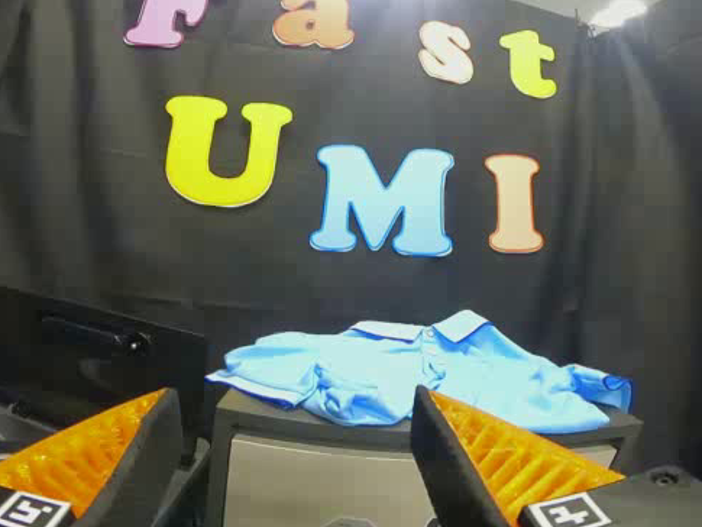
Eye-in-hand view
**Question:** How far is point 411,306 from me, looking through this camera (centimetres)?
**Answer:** 116.8 centimetres

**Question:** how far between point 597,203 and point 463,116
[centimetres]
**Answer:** 48.8 centimetres

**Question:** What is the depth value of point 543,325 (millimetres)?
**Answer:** 1223 millimetres

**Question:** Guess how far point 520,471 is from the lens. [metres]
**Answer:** 0.101 metres

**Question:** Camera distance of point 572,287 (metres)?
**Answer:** 1.233 metres

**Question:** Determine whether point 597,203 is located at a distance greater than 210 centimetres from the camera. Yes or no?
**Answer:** No

